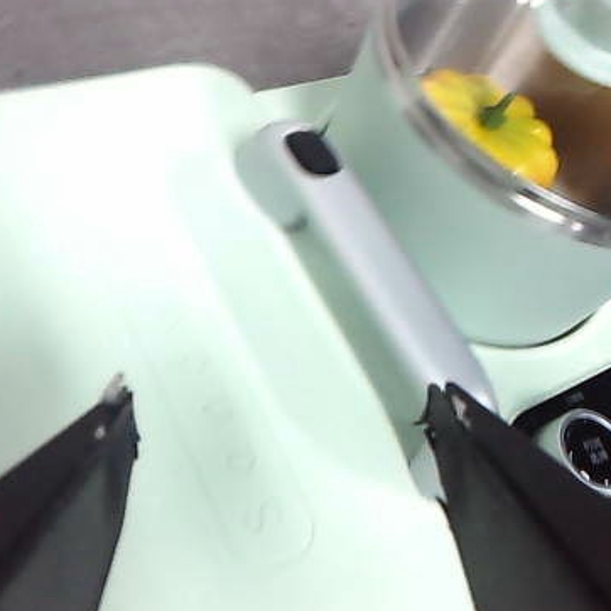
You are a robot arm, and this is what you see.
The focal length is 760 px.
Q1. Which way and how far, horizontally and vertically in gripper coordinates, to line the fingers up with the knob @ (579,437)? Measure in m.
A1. It's 0.110 meters to the right and 0.106 meters down.

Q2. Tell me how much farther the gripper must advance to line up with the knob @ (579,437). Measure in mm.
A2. 140 millimeters or so.

